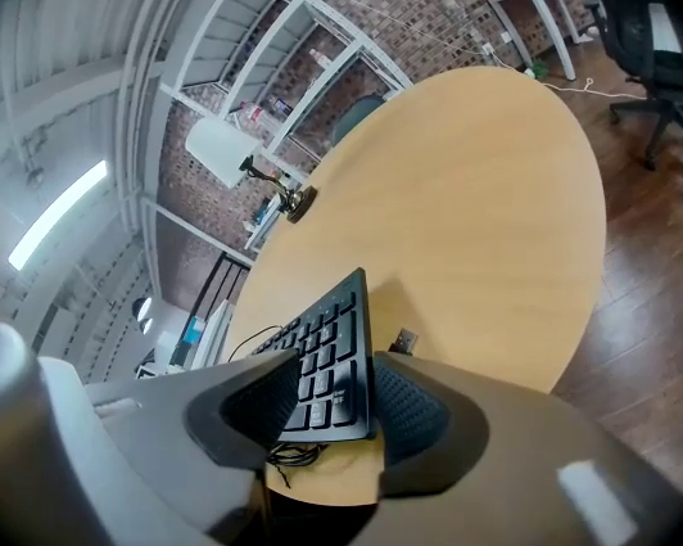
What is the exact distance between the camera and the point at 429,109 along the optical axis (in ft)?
0.85

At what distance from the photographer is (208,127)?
0.36 m

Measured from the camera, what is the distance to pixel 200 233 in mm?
2688

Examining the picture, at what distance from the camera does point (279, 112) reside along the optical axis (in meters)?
1.43

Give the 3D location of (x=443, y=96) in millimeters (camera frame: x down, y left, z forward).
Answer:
(-305, -182, 239)

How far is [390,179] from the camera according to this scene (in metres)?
0.25

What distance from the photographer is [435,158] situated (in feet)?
0.63

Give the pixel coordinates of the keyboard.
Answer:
(331, 353)

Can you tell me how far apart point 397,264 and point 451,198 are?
0.08m

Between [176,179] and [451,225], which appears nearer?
[451,225]

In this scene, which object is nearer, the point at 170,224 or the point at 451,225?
the point at 451,225

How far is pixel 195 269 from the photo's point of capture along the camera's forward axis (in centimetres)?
377.8

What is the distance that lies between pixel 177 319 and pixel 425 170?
838.5 cm

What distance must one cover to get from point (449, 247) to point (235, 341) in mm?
596

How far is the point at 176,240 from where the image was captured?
3.04 m

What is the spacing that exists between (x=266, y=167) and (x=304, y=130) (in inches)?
24.78

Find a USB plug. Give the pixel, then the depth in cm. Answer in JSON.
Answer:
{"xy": [405, 343], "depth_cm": 13.1}

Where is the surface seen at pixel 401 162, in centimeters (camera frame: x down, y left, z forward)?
(-16.1, -8.8, 25.1)

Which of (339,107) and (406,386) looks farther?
(339,107)
